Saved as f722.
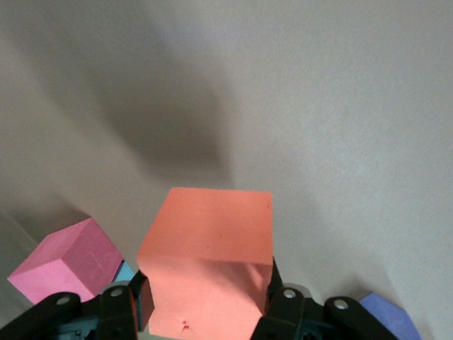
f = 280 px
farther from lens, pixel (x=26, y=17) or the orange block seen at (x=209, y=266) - pixel (x=26, y=17)
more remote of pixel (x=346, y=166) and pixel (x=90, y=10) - pixel (x=346, y=166)
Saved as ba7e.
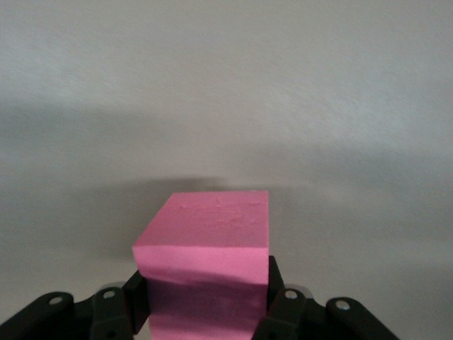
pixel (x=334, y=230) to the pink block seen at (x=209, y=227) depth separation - 114 mm
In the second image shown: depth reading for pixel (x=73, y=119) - 206 mm
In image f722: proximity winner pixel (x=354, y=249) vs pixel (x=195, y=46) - pixel (x=195, y=46)
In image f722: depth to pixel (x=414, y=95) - 209 mm
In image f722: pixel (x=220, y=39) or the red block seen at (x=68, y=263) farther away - the red block seen at (x=68, y=263)
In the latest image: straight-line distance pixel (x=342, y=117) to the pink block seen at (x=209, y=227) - 154 mm
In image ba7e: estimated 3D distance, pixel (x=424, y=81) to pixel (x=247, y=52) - 146 mm
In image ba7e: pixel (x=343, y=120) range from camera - 222 mm
